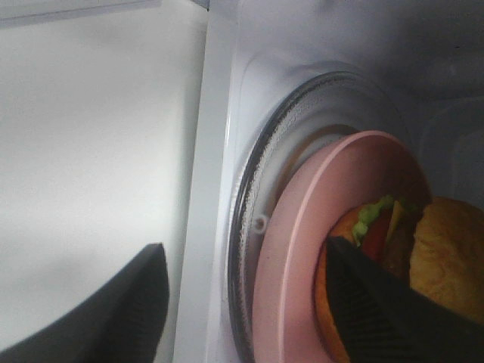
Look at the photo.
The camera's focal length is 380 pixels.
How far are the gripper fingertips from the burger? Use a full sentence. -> The burger is located 0.125 m from the end effector's fingertips.
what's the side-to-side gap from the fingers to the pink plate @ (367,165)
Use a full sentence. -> Lining my fingers up with the pink plate takes a sideways move of 0.095 m right.
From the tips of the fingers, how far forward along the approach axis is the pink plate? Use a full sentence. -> Looking down the gripper's axis, the fingertips are behind the pink plate by 0.156 m.
